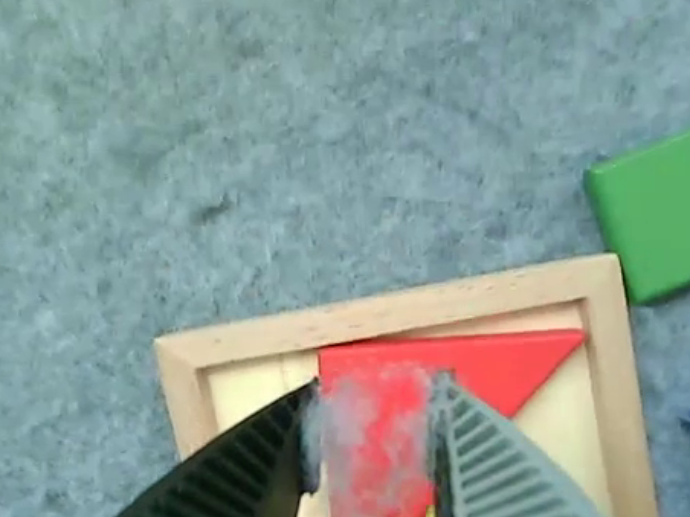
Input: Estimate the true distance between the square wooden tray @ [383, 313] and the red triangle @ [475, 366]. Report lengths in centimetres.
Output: About 2.7 cm
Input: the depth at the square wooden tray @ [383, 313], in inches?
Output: About 7.1 in
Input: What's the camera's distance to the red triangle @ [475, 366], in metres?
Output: About 0.175 m
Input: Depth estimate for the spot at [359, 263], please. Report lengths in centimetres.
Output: About 18.6 cm
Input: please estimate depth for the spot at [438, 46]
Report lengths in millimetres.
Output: About 180 mm
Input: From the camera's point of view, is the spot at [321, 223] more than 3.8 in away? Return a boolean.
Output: True
